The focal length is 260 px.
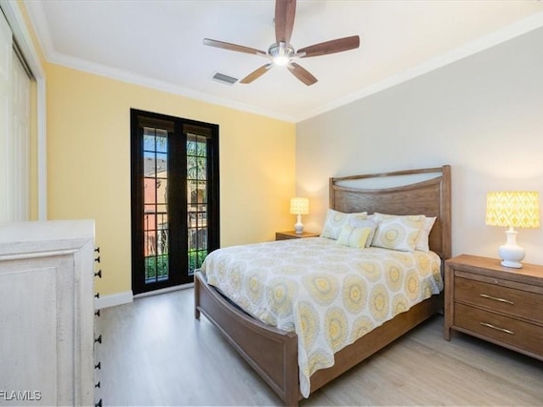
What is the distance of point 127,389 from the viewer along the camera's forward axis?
69.5 inches

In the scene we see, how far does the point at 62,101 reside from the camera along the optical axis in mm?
2942

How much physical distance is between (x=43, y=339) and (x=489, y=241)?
3260 mm

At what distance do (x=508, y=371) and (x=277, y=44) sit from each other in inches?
120

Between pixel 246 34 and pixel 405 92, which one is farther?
pixel 405 92

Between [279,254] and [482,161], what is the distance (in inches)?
87.5

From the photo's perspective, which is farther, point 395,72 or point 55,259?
point 395,72

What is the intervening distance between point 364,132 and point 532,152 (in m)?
1.85

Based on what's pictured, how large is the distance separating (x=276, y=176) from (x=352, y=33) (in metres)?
2.60

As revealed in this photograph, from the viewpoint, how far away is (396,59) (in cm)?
284

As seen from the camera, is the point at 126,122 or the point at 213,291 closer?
the point at 213,291

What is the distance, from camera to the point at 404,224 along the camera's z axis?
2731mm

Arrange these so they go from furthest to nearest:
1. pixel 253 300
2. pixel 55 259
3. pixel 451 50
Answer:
pixel 451 50
pixel 253 300
pixel 55 259

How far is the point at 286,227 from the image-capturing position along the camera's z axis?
15.6 ft

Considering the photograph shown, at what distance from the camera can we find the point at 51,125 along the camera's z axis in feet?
9.44

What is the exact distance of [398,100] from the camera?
3.22 meters

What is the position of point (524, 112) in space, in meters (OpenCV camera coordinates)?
(2.28, -0.82, 2.25)

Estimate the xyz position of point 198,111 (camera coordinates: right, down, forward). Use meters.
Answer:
(-1.07, -1.34, 3.84)

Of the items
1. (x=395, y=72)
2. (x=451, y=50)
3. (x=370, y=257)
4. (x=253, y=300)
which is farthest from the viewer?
(x=395, y=72)

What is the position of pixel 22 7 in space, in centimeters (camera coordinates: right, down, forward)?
(-191, -151, 206)

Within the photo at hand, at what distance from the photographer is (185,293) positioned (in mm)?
3553

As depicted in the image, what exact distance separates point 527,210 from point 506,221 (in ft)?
0.51

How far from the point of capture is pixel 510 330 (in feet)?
6.26
